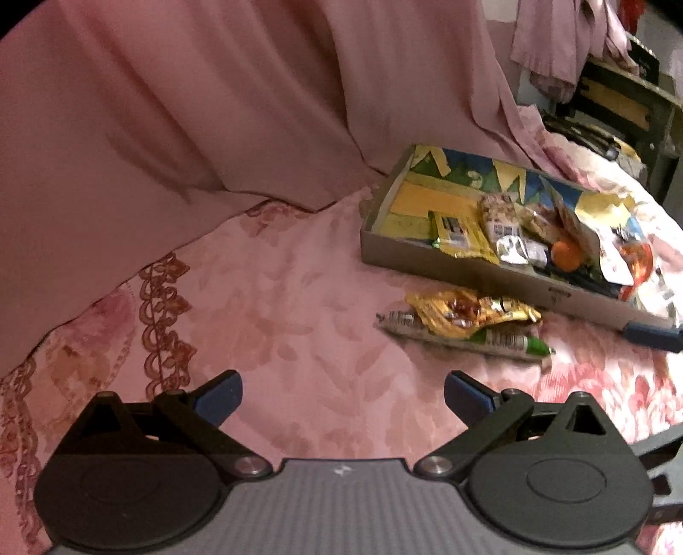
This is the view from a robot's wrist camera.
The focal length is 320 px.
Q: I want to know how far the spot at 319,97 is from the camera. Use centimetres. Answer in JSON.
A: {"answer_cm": 38.1}
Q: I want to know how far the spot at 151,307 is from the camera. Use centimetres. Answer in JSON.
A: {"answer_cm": 23.6}
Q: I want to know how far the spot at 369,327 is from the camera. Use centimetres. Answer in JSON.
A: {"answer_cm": 24.3}
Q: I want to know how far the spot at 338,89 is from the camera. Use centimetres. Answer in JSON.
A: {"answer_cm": 38.3}
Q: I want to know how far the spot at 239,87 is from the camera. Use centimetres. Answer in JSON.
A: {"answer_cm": 30.0}
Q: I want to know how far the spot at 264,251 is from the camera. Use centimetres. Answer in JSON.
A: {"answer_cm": 29.1}
